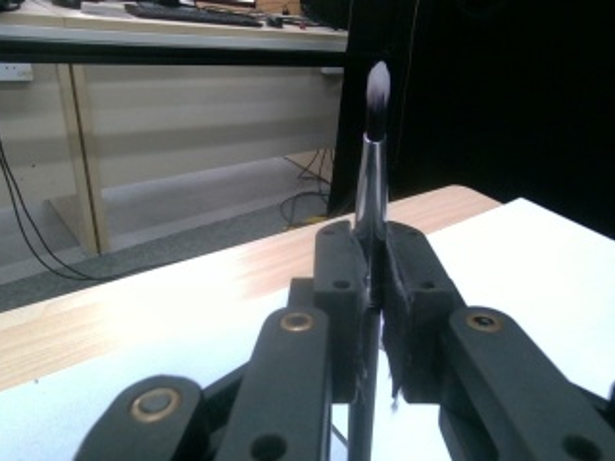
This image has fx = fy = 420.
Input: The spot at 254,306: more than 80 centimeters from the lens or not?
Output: no
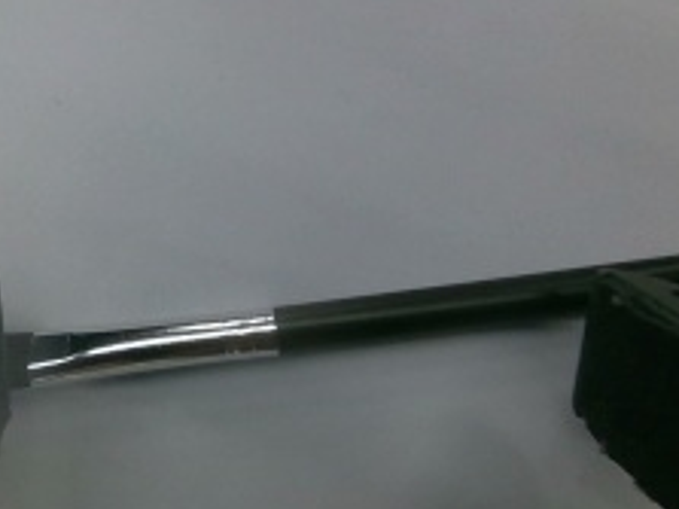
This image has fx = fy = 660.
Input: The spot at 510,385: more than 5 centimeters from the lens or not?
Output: yes
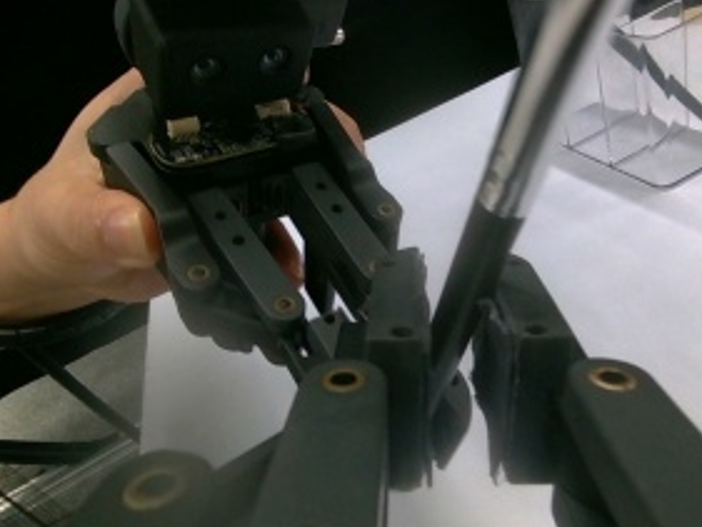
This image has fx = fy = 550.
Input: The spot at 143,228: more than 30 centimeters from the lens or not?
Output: no
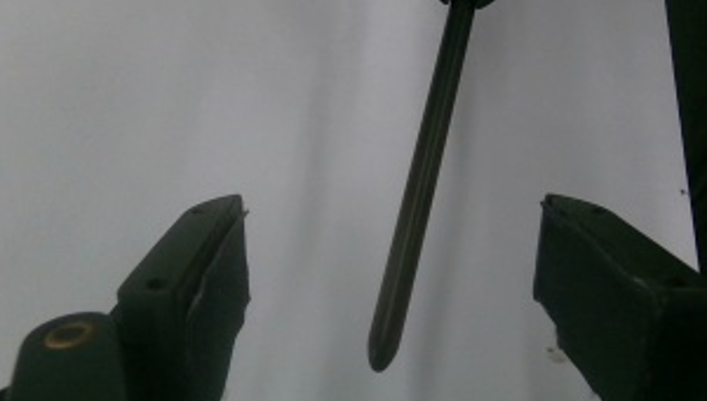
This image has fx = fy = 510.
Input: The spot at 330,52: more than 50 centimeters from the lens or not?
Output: no
